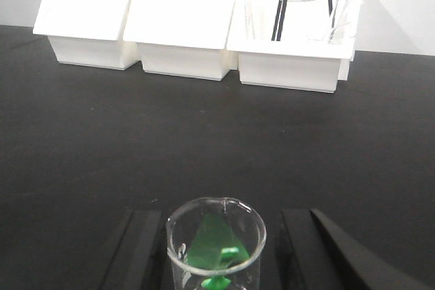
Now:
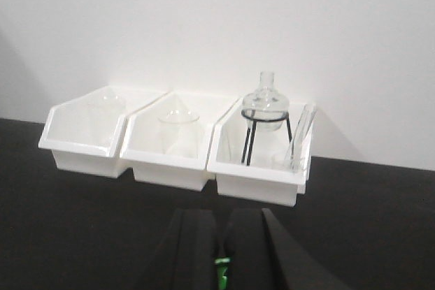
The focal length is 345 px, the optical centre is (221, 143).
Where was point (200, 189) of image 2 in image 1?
[219, 78]
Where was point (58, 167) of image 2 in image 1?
[58, 60]
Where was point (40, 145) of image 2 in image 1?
[34, 32]
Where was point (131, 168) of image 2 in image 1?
[140, 60]
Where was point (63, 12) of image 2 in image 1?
out of view
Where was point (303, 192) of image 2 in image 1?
[345, 78]
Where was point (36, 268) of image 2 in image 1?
[22, 146]
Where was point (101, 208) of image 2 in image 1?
[104, 95]
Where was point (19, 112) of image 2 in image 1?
[20, 15]
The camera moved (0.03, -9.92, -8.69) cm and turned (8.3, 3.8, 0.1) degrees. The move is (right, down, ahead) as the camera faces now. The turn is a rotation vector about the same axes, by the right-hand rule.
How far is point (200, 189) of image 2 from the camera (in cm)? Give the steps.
Same point in image 1: (219, 78)
Lens distortion: small
With the camera's turn undone = (219, 78) rotated by (-8.3, -3.8, -0.1) degrees = (196, 129)
Disparity in y = 129 - 189 = -60 px
Pixels from centre = 129 - 143 = -14 px
Depth = (focal length × move down - pixels from centre × move ahead) / disparity = (345 × (-9.92) - (-14) × (-8.69)) / (-60) = (-3422.4 - 121.66) / (-60) = -3544.06 / (-60) = 59.1 cm
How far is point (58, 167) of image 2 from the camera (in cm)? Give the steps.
Same point in image 1: (58, 60)
Lens distortion: small
With the camera's turn undone = (58, 60) rotated by (-8.3, -3.8, -0.1) degrees = (33, 110)
Disparity in y = 110 - 167 = -57 px
Pixels from centre = 110 - 143 = -33 px
Depth = (focal length × move down - pixels from centre × move ahead) / disparity = (345 × (-9.92) - (-33) × (-8.69)) / (-57) = (-3422.4 - 286.77) / (-57) = -3709.17 / (-57) = 65.1 cm
